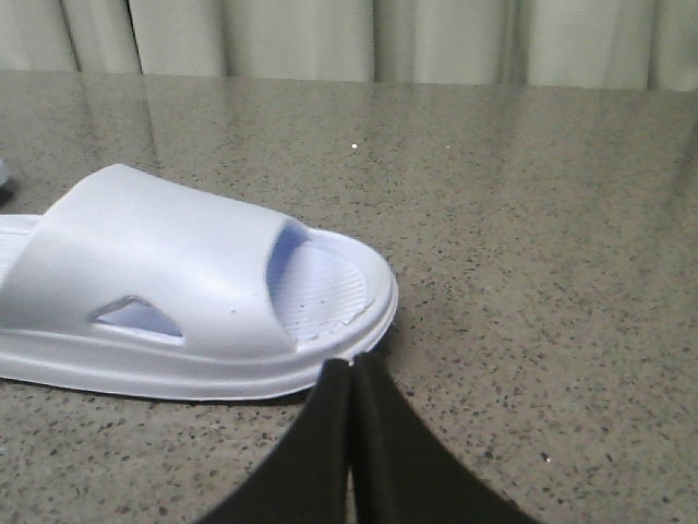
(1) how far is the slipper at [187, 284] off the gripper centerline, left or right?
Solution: Something like 55 millimetres to the left.
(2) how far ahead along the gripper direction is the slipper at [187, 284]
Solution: Around 66 millimetres to go.
